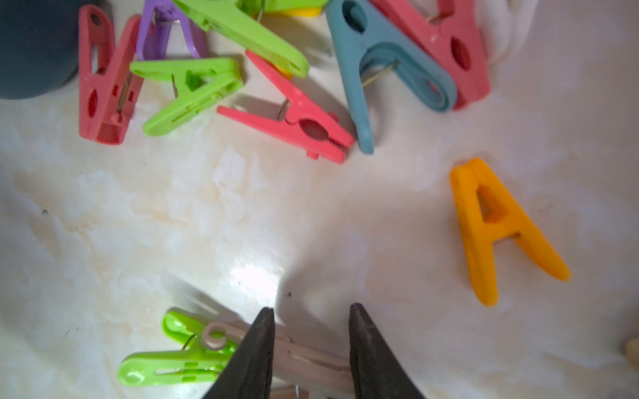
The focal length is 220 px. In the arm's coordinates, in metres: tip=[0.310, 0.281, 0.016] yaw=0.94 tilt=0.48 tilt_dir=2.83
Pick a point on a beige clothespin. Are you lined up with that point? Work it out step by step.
Beige clothespin: pixel (311, 358)
Spot straight below the gripper: (317, 315)
Gap right in the image ≈ -0.002 m
Gap up in the image ≈ -0.015 m
Image right, in the arm's axes = (cos(yaw), sin(yaw)) = (cos(0.94), sin(0.94)) = (0.590, 0.808)
Image up, in the arm's axes = (-sin(yaw), cos(yaw)) = (-0.808, 0.590)
Move = gap right × image right + gap up × image up = -0.002 × (0.590, 0.808) + (-0.015) × (-0.808, 0.590) = (0.011, -0.010) m
Goal = tip + move = (0.310, 0.281) + (0.011, -0.010) = (0.321, 0.271) m
Length of the move = √(0.011² + (-0.010)²) = 0.015 m
Lined up (within 0.02 m)? 0.015 < 0.02, so yes
